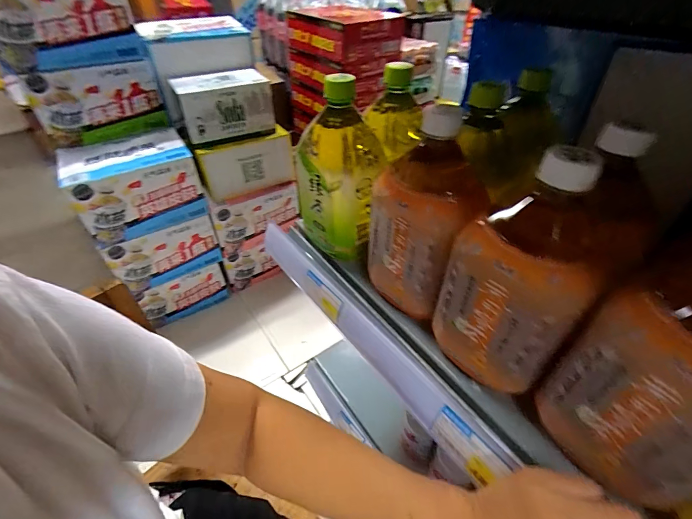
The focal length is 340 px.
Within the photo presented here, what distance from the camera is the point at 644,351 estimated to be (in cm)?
19.1

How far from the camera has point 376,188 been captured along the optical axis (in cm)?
31.4

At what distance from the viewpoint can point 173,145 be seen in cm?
112.8

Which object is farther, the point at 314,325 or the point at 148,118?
the point at 314,325

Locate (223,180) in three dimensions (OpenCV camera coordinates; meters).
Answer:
(-0.446, -0.288, 1.251)

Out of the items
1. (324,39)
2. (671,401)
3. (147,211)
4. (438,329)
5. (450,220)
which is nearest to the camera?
(671,401)

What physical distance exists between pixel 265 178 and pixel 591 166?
49.30 inches

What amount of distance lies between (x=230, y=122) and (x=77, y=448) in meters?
1.155

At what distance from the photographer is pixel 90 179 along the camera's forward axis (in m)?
0.988

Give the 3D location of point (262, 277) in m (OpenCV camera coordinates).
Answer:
(-0.388, 0.081, 1.595)

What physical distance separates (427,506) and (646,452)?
0.482 ft

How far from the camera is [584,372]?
0.222 meters

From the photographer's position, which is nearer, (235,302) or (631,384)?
(631,384)

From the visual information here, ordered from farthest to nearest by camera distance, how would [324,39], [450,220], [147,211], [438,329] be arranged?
[324,39] → [147,211] → [438,329] → [450,220]

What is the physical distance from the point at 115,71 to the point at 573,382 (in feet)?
4.384

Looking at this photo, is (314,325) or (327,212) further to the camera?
(314,325)

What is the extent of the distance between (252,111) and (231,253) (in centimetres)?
55.8

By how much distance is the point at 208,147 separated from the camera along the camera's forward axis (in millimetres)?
1185

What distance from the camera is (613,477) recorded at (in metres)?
0.233

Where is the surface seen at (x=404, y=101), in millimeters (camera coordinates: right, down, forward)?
(69, -189, 412)

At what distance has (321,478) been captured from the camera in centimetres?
28.0

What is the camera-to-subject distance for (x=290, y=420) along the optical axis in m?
0.313

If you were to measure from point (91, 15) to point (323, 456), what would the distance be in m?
1.260
